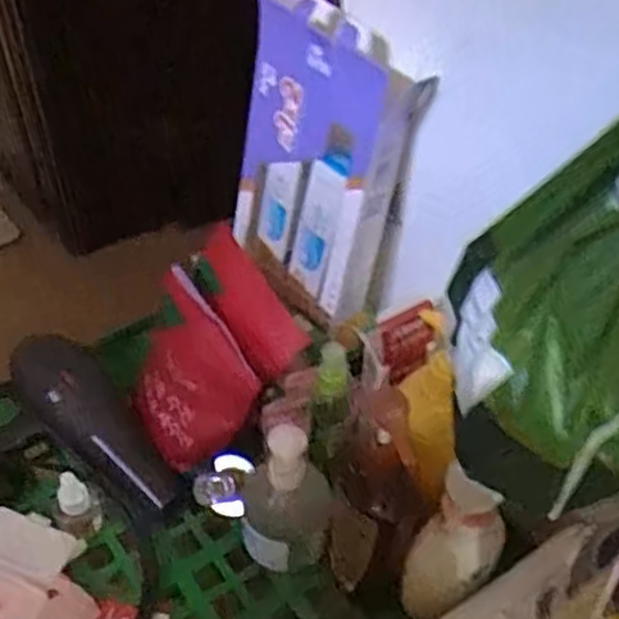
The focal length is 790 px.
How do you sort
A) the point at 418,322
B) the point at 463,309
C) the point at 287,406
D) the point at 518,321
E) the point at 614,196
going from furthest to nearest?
the point at 287,406
the point at 418,322
the point at 463,309
the point at 518,321
the point at 614,196

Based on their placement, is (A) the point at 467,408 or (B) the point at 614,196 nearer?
(B) the point at 614,196

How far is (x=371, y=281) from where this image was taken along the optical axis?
75.7 centimetres

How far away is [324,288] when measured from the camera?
73.8cm

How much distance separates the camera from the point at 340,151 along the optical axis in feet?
2.237

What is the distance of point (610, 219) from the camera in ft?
1.326

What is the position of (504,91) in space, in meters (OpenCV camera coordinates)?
(0.163, -0.180, 0.705)

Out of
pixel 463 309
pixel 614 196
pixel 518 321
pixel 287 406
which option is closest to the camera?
pixel 614 196

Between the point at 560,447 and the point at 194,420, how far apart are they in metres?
0.398

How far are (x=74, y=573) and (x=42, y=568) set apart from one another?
0.037 meters

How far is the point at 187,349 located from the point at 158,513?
168mm

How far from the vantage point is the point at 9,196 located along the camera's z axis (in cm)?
216.8

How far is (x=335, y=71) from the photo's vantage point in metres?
0.639

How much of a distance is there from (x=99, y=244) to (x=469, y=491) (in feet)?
5.643

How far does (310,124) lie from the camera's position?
2.249ft

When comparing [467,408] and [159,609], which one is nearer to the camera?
[467,408]

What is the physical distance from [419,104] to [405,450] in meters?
0.271

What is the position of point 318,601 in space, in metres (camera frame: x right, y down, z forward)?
(0.008, 0.267, 0.699)

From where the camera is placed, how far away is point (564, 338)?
428 mm

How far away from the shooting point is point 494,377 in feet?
1.507

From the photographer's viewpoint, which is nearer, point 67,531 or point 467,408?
point 467,408

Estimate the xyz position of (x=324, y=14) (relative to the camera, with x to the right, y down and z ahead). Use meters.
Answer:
(0.010, -0.223, 0.641)

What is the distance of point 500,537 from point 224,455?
27.6 cm
